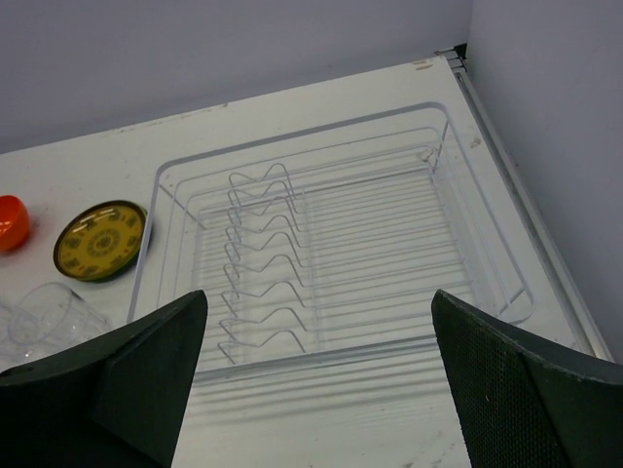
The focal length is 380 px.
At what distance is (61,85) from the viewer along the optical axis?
76.8 cm

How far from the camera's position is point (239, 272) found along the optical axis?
1.796 ft

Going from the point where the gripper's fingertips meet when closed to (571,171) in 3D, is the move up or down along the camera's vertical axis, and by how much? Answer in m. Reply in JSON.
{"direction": "up", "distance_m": 0.102}

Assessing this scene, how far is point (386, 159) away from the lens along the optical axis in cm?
61.2

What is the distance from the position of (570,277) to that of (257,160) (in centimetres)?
49.9

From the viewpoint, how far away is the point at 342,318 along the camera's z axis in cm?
48.0

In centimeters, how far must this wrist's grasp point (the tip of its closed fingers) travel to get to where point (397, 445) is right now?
32.1

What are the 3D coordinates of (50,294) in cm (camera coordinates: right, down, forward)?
(-41.7, 8.5, 58.6)

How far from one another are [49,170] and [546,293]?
2.996 feet

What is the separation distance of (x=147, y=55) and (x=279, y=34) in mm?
259

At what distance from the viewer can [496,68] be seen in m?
0.628

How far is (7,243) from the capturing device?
63.0cm

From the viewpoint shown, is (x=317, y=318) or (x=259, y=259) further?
(x=259, y=259)

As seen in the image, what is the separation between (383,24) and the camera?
28.01 inches

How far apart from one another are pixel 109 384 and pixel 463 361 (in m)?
0.093

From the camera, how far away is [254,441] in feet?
1.378

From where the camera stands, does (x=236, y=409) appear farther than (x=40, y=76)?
No

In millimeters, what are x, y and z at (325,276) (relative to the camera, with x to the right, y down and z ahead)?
(9, 49, 517)

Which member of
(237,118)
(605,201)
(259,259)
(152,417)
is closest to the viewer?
(152,417)

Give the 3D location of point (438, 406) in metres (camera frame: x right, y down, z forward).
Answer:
(0.127, 0.176, 0.404)

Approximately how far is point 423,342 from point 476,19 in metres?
0.589

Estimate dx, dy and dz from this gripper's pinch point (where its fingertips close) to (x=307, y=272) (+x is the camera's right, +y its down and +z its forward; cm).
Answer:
(-1.5, 2.6, 37.7)

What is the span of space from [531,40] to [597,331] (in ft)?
1.244

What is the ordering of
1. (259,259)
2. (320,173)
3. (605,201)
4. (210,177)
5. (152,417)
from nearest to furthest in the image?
1. (152,417)
2. (605,201)
3. (259,259)
4. (320,173)
5. (210,177)

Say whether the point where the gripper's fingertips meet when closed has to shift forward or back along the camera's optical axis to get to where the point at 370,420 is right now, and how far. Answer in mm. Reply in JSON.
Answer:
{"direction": "forward", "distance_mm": 260}

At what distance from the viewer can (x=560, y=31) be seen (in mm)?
441

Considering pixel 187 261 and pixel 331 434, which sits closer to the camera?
pixel 331 434
